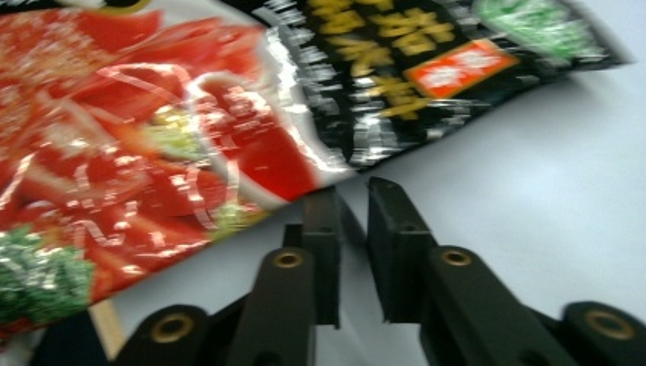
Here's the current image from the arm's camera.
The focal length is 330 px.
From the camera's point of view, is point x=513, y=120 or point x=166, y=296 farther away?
point x=513, y=120
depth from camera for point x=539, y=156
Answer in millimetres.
131 millimetres
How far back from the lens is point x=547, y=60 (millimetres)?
116 millimetres
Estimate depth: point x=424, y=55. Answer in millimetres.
116 millimetres
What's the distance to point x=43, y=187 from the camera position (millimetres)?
105 millimetres
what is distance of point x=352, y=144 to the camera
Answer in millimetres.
105 millimetres
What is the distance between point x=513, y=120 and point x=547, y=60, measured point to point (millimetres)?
28 millimetres
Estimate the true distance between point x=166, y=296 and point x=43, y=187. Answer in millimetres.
52 millimetres
